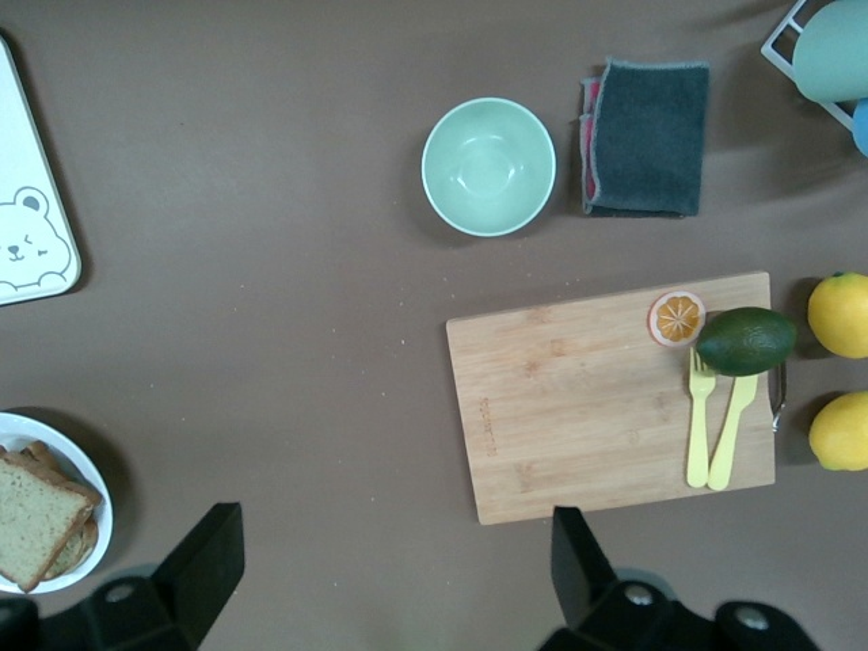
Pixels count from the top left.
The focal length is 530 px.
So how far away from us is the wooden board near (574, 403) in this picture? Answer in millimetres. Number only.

556

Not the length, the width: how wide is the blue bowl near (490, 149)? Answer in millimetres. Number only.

119

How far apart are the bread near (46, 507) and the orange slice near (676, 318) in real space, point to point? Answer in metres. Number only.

0.692

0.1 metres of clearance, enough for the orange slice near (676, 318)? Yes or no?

Yes.

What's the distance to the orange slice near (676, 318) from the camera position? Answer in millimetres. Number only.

529

